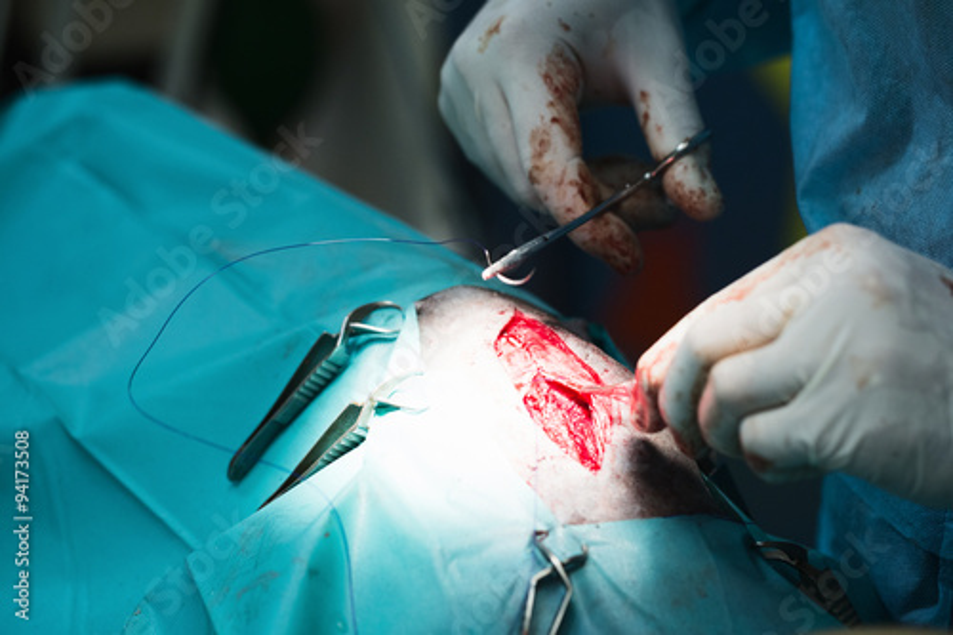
**Question:** I'd like the distance from the camera to the surgical needle holder @ <593, 212>. In cm, please.
**Answer:** 54.1cm

